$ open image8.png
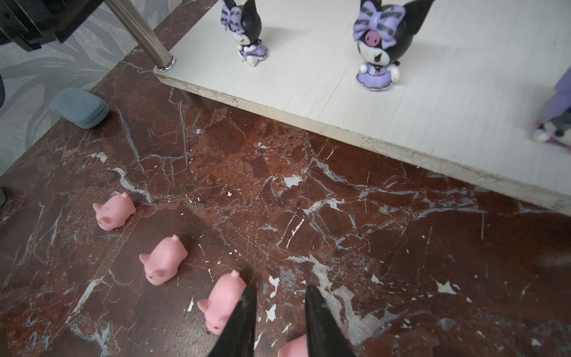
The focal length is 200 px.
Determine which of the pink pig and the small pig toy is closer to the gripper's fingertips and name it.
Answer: small pig toy
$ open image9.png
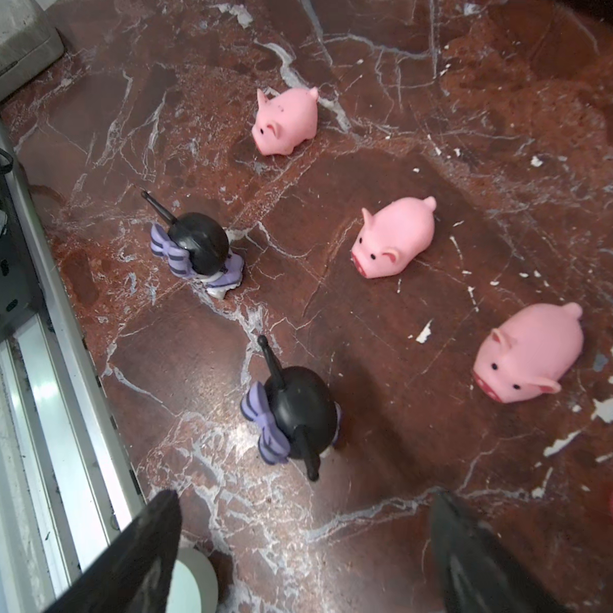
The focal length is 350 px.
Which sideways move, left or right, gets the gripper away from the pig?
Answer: left
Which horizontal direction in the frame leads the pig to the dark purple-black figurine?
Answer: left
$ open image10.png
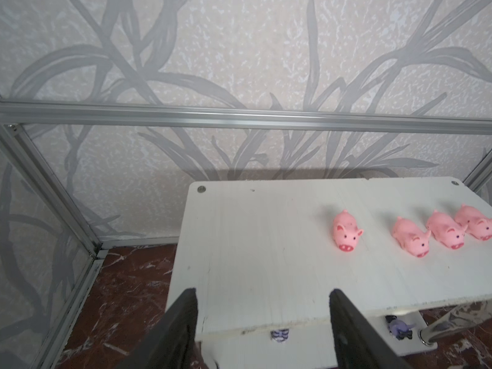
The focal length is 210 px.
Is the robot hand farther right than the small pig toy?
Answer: Nope
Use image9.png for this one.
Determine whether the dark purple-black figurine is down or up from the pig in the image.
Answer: down
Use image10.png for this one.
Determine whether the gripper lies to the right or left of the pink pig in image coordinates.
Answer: left
